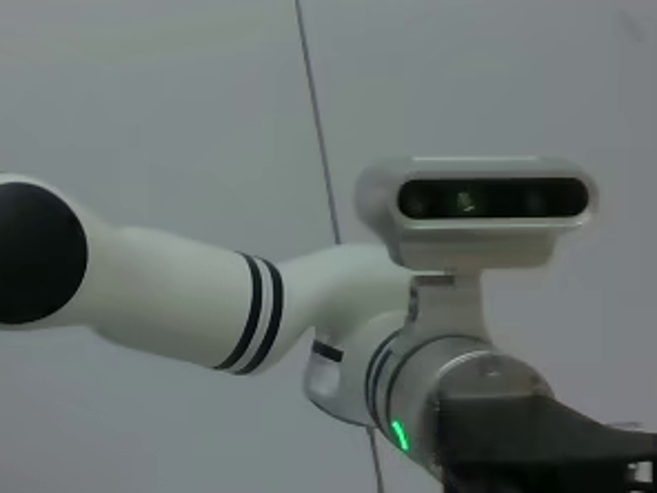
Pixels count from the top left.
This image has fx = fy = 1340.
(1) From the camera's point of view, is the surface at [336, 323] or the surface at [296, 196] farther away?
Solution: surface at [296, 196]
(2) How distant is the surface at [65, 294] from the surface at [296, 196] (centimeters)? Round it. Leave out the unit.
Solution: 39
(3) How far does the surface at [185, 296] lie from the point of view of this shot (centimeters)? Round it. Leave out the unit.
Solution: 60
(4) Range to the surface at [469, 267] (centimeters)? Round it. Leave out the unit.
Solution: 59
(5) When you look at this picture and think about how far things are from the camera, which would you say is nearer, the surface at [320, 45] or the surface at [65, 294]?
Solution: surface at [65, 294]
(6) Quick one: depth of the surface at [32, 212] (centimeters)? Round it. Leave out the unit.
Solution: 56
